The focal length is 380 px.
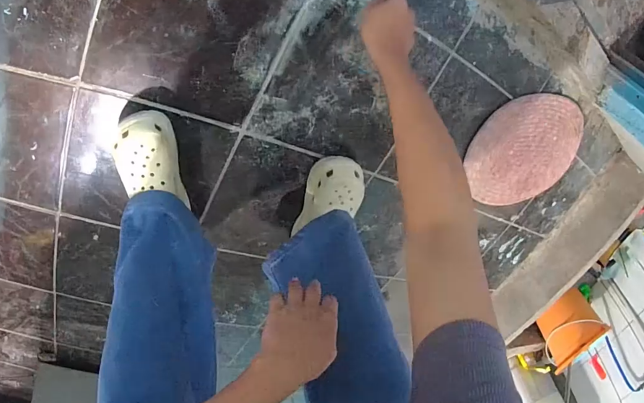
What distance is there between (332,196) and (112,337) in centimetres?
46.7

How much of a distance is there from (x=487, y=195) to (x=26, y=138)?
3.524 feet

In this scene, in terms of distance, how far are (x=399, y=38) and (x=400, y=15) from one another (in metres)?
0.035

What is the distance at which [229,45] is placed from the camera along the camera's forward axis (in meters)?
0.556

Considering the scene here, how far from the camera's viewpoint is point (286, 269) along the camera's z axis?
0.720m

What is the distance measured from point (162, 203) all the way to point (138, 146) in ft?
0.331

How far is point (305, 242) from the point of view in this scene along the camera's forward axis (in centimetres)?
71.9

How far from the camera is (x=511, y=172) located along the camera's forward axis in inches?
36.83

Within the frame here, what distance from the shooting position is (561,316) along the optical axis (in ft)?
5.052

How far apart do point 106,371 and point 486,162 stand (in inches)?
34.88

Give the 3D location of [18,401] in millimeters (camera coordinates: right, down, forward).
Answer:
(-1356, 974, 1170)

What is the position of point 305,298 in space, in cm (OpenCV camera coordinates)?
(-1.8, 11.3, 43.9)

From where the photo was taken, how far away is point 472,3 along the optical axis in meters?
0.605

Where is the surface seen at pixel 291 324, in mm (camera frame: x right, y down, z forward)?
(-30, 132, 395)

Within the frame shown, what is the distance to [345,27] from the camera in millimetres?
590

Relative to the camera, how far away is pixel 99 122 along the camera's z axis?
22.49 inches

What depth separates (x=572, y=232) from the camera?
47.04 inches
